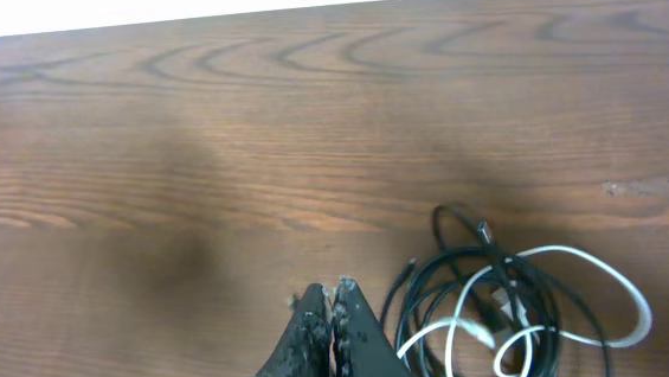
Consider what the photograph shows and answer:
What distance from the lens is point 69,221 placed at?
1.407ft

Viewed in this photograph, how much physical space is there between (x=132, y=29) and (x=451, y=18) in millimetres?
486

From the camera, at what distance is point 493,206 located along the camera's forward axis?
1.235 feet

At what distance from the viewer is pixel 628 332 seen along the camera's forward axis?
31.2cm

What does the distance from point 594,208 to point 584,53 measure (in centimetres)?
20.5

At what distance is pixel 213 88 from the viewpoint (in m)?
0.504

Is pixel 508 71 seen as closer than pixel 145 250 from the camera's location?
No

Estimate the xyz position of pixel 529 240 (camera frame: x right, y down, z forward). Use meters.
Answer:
(0.179, 0.047, 0.357)

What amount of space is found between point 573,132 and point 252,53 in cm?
40.4

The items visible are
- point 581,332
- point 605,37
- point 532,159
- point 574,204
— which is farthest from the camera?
point 605,37

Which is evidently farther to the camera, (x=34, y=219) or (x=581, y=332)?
(x=34, y=219)

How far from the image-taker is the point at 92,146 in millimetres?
481

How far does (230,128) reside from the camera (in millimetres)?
465

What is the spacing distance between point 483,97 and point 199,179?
13.29 inches

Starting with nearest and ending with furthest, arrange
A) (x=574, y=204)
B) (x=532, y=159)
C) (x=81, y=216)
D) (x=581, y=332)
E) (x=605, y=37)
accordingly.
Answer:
(x=581, y=332) < (x=574, y=204) < (x=532, y=159) < (x=81, y=216) < (x=605, y=37)

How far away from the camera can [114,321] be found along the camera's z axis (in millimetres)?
366

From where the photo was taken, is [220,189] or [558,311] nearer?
[558,311]

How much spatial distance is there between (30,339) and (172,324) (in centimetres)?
14.8

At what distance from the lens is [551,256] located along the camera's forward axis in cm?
34.8

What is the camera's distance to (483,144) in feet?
1.350

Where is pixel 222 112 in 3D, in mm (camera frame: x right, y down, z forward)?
(-142, -97, 480)

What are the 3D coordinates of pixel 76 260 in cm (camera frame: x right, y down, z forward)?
(-27.8, 7.7, 40.3)

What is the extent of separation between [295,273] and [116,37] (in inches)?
19.48
